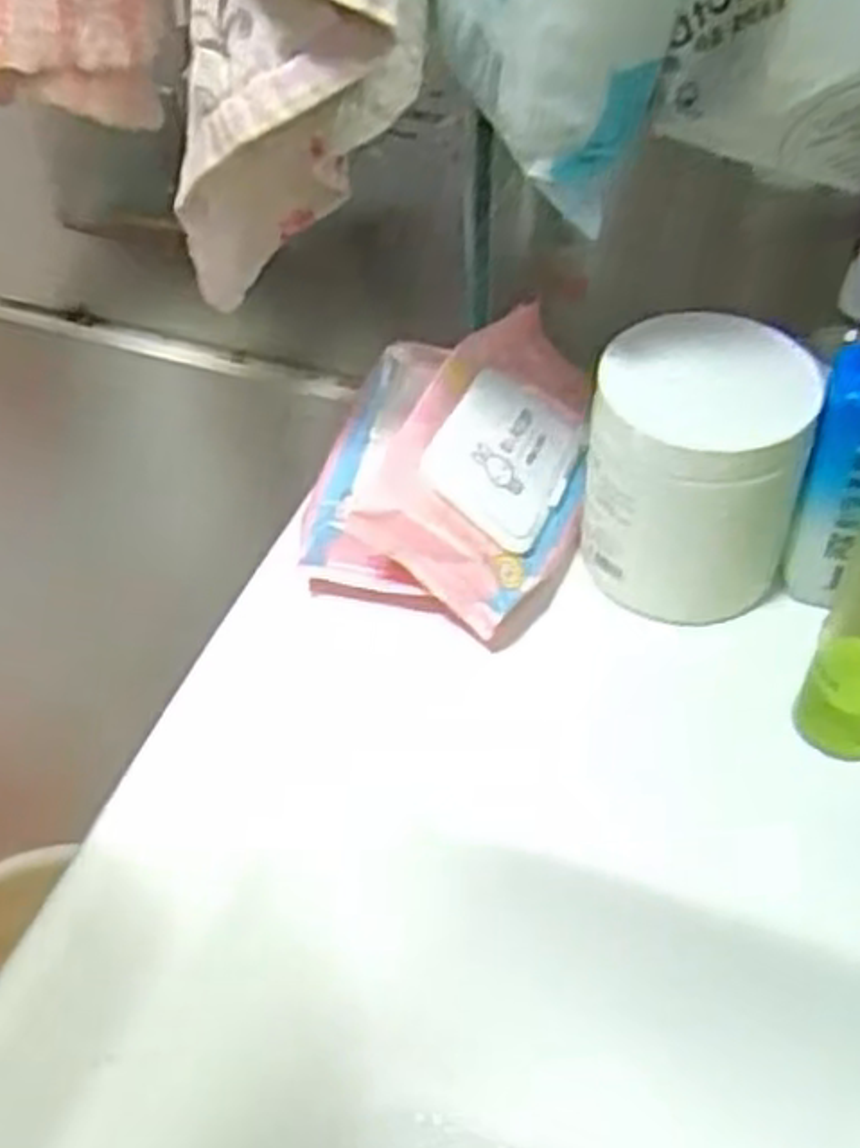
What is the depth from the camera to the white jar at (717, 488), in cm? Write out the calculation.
Edges: (702, 311), (702, 626)
Actual size parallel to the image plane ≈ 13.6 cm
Apparent size = 626 - 311 = 315 px
Focal length ≈ 1240 px
Distance from the camera = focal length · actual size / apparent size = 1240 · 13.6 / 315 = 53.5 cm
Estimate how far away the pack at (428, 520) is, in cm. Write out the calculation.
Edges: (537, 305), (381, 564)
Actual size parallel to the image plane ≈ 13.9 cm
Apparent size = √((537 - 381)² + (564 - 305)²) = 302 px
Distance from the camera = focal length · actual size / apparent size = 1240 · 13.9 / 302 = 57.1 cm
